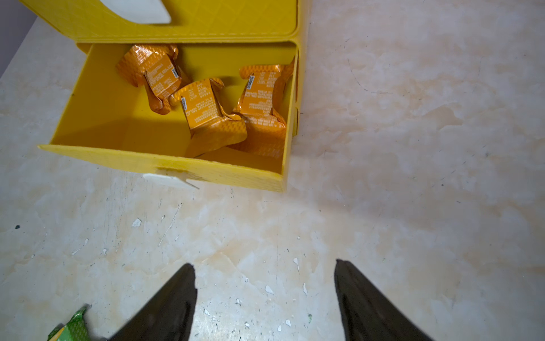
how much to move the arm left or right and up or down so it lines up with the drawer located at (110,131)
A: right by 15.8 cm; down by 2.9 cm B: left by 15.8 cm; down by 2.9 cm C: right by 15.8 cm; up by 2.9 cm D: left by 15.8 cm; up by 2.9 cm
Answer: D
sideways + vertical offset from gripper axis to the orange foil-wrapped cookie located at (258,107)
A: left by 0.9 cm; up by 5.3 cm B: left by 0.9 cm; down by 5.3 cm
Answer: A
What's the depth of the orange foil-wrapped cookie located at (258,107) in this frame?
A: 17.7 cm B: 151.0 cm C: 36.2 cm D: 73.9 cm
Answer: A
How far ahead, along the approach direction, is the drawer located at (110,131) from the gripper fingers?
A: 12.2 cm B: 27.3 cm C: 8.1 cm D: 18.2 cm
Answer: A
